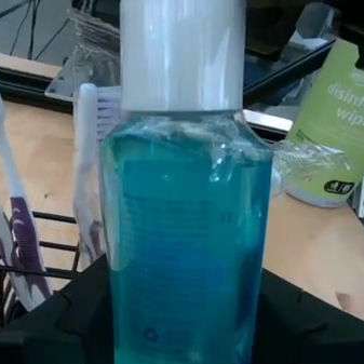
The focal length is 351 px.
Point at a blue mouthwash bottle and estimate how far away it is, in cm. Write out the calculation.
Location: (179, 194)
Edges: (100, 194), (268, 194)
Size in the image = 268 - 100 = 168 px
True size ≈ 3.3 cm
Distance from the camera = focal length · true size / size in the image = 351 · 3.3 / 168 = 6.9 cm
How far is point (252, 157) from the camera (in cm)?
6.4
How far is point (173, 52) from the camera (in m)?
0.067
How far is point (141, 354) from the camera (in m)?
0.075
